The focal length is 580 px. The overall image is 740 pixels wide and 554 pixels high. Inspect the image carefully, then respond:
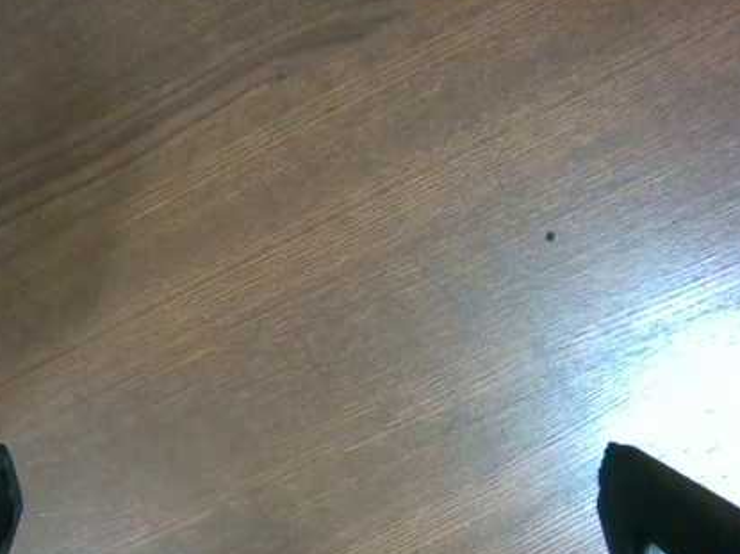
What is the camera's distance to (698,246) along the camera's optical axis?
0.301 m

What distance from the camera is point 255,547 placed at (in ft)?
0.961

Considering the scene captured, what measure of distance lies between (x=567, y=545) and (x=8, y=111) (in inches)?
14.19

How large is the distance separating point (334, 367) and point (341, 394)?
0.046 feet

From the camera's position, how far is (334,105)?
0.943 ft

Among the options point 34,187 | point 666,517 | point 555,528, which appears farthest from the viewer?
point 555,528

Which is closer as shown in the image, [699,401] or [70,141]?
[70,141]

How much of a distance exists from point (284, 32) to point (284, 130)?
0.049m

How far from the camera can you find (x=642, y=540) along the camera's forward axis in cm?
8.4

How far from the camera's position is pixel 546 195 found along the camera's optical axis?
29.6 centimetres

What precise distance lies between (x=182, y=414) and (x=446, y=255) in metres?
0.156

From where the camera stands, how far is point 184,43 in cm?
28.2

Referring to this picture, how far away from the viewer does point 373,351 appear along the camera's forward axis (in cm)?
29.3

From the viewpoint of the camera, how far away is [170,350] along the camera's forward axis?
11.28 inches

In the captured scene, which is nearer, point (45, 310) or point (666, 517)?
point (666, 517)

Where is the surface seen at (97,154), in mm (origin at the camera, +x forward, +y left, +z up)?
(281, 140, 63)

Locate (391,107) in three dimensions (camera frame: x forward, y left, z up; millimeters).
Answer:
(289, -10, 84)

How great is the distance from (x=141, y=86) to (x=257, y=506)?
22.3cm

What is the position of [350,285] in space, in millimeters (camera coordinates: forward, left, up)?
(291, 11, -4)

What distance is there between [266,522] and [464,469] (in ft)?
0.340

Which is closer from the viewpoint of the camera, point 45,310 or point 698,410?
point 45,310

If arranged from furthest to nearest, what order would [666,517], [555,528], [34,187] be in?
[555,528], [34,187], [666,517]

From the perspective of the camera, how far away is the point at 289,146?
287 millimetres
